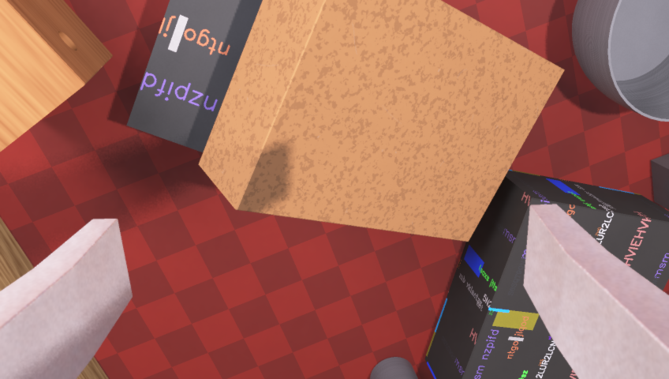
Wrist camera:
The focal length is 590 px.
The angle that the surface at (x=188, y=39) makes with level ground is 0 deg.
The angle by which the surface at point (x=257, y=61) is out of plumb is 24 deg.
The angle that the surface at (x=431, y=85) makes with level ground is 24 deg.
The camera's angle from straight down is 25 deg.
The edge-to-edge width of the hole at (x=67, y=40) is 1.1cm.
